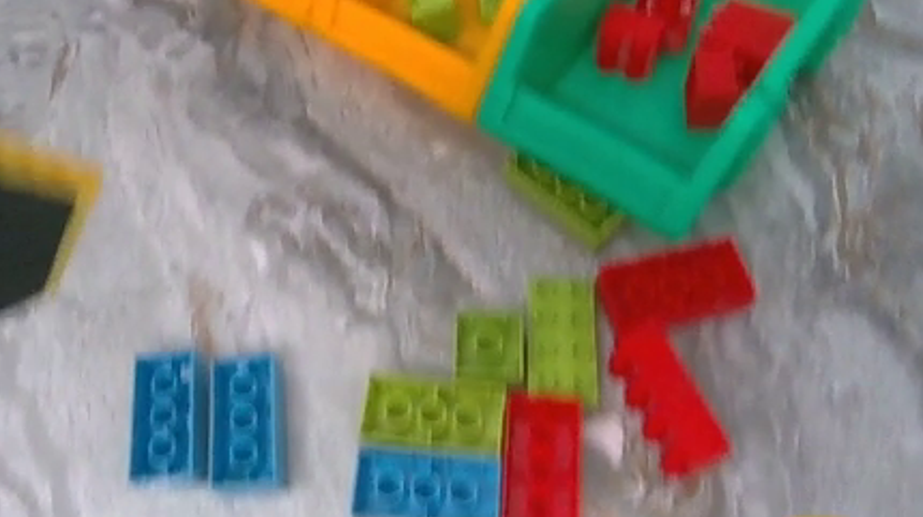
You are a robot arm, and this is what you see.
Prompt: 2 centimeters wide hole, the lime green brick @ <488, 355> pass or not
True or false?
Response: False

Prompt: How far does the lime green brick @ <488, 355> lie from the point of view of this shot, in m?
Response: 0.386 meters

